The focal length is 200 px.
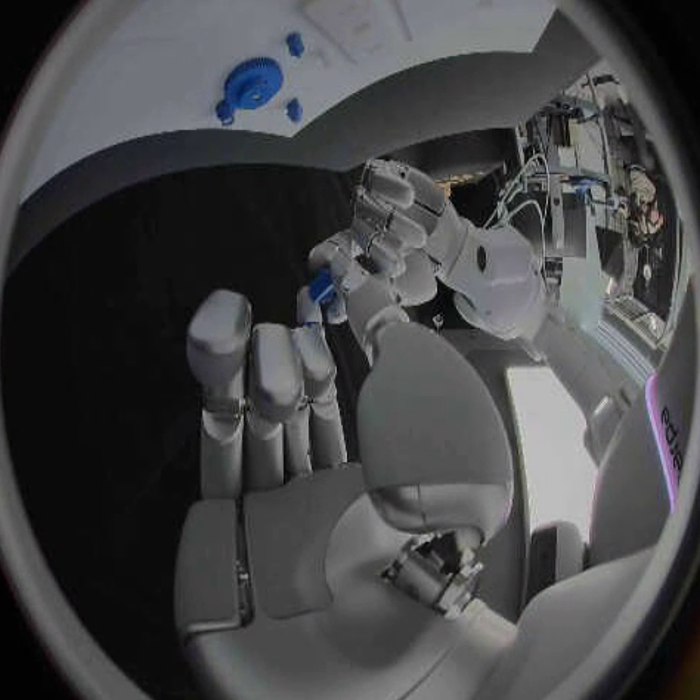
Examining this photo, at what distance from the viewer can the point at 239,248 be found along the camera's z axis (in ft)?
1.907

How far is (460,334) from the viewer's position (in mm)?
2749

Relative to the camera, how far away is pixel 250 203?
0.602 m

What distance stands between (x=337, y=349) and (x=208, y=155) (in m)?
0.993

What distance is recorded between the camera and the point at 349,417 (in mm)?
1240

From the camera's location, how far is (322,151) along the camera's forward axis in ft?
1.231

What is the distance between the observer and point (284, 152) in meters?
0.310

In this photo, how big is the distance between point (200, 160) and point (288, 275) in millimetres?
603

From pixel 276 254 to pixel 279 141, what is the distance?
0.502 m

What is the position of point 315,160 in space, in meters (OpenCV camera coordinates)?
(-0.085, -0.385, 0.410)

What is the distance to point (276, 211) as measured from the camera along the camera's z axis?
0.718 m

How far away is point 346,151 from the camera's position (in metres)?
0.418

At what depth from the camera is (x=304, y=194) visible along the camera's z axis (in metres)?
0.863

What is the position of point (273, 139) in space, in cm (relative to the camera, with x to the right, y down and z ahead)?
(-12.6, -28.5, 24.8)

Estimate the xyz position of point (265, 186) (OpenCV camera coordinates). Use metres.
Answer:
(-0.340, -0.531, 0.656)

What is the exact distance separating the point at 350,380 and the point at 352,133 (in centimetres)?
108.6

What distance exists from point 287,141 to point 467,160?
123.0 cm
